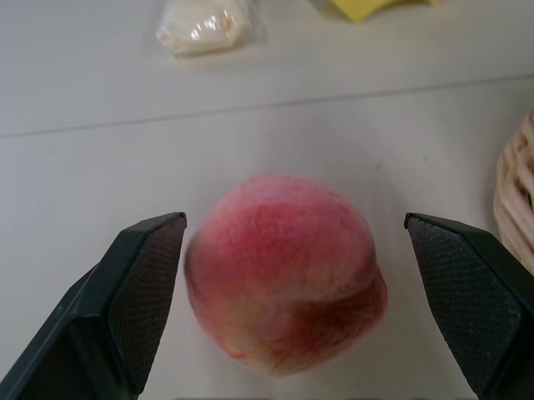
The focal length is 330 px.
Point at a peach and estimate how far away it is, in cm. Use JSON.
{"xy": [286, 287], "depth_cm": 8.2}
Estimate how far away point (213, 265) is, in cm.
8.7
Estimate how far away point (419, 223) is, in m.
0.091
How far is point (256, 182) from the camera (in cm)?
10.1
